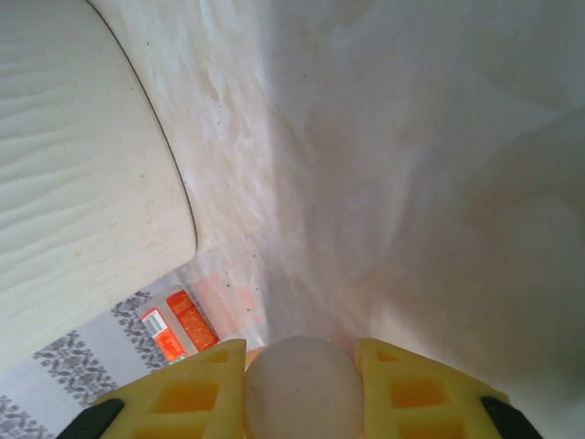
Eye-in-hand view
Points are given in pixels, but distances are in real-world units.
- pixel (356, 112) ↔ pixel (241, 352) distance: 0.06 m
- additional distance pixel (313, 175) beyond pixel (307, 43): 0.02 m
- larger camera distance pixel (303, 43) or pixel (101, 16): pixel (101, 16)
